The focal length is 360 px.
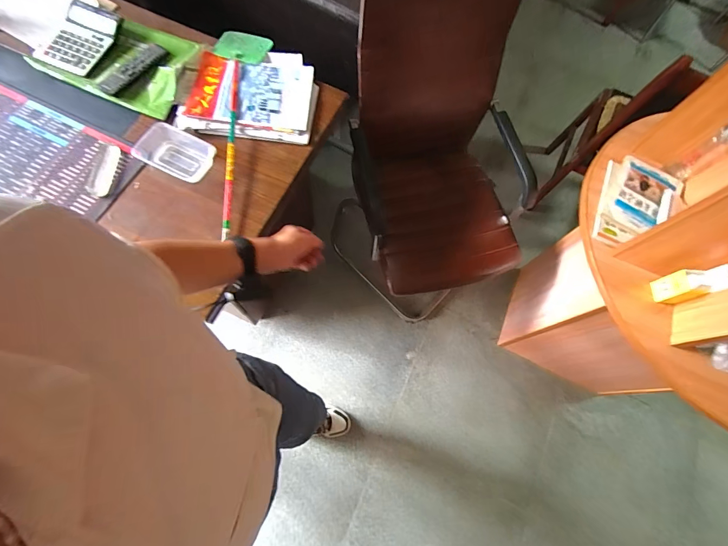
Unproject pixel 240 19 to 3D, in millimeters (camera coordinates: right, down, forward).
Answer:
(-432, -886, 1243)

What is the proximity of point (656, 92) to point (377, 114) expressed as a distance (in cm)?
79.8

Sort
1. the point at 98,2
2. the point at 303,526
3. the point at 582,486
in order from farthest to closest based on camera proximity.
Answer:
the point at 582,486
the point at 303,526
the point at 98,2

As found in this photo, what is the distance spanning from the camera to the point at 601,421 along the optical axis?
1400 mm

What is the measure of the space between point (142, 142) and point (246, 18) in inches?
27.03

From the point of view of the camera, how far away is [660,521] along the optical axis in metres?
1.27

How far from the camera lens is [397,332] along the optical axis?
58.03 inches

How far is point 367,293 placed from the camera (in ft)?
5.14

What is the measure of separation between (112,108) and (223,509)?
39.65 inches

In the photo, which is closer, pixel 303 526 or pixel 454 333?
pixel 303 526

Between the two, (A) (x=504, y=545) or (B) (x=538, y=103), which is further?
(B) (x=538, y=103)

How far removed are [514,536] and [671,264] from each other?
109.3 centimetres

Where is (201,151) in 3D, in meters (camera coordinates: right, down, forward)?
(-0.391, -0.292, 0.855)

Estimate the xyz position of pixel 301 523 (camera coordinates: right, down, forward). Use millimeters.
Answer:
(-213, 853, 1212)

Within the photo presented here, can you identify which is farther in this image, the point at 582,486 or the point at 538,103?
the point at 538,103

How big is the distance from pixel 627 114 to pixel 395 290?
900 millimetres

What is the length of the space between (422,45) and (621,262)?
0.74 metres

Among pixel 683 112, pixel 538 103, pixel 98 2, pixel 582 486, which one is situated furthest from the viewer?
pixel 538 103

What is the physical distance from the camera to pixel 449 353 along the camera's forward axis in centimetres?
149.7

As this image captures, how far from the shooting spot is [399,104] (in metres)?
1.09

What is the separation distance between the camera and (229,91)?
914 millimetres

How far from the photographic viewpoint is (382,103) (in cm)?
107.2

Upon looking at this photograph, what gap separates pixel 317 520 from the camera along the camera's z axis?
1223 millimetres
